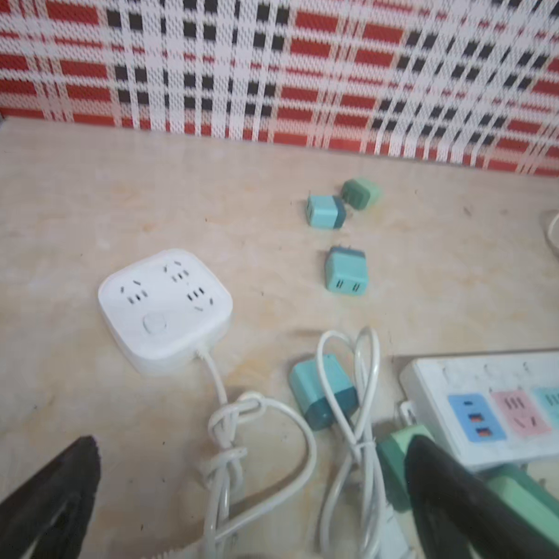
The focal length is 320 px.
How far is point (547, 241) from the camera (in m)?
0.487
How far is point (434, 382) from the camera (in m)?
0.256
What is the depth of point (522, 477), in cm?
22.1
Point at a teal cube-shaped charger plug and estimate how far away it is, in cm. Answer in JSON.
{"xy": [345, 261], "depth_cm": 34.7}
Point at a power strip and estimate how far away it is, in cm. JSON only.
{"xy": [503, 408], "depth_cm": 25.1}
